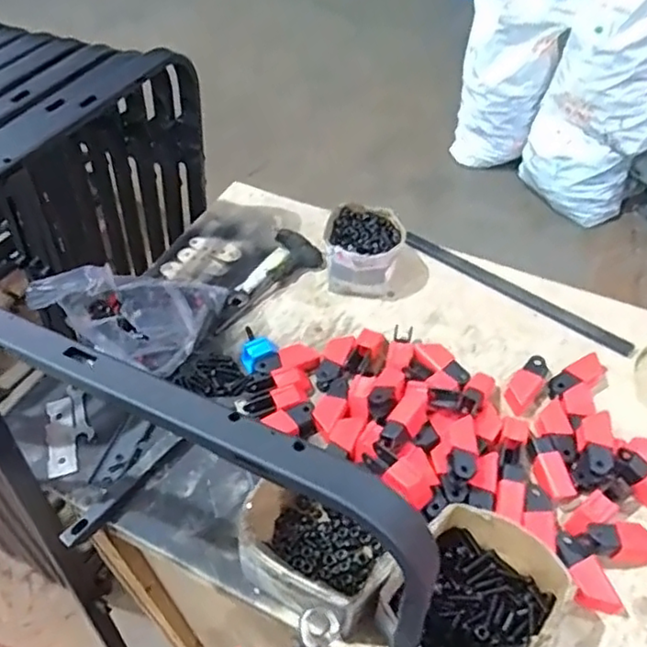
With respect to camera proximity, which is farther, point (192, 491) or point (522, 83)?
point (522, 83)

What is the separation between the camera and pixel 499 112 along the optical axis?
249.8 cm

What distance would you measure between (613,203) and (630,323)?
1732mm

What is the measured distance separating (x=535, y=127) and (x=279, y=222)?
1.729m

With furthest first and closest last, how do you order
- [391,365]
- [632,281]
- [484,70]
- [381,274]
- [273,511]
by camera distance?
[484,70]
[632,281]
[381,274]
[391,365]
[273,511]

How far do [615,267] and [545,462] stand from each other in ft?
5.838

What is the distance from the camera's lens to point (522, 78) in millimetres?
2388

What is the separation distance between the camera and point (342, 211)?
990mm

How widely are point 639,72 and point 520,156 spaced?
1.750ft

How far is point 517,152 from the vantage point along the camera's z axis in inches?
101.70

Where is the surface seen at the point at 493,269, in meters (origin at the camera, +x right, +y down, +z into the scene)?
(0.266, -0.084, 1.013)

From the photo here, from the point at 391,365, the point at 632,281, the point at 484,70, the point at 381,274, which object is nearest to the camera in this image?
the point at 391,365

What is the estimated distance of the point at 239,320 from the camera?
932 mm

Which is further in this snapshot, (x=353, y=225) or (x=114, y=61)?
(x=353, y=225)

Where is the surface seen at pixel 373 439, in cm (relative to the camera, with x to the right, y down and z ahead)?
(5.9, 13.8, 75.5)

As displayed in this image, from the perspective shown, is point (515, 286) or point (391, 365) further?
point (515, 286)

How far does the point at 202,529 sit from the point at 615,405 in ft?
1.777

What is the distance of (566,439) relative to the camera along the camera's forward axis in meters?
0.760

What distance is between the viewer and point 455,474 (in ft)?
2.331

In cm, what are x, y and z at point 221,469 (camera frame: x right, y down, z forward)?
(-12.4, 17.8, 76.6)

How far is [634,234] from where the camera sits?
2.418m

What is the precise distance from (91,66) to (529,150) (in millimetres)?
2006

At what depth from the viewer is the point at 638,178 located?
2.504 metres
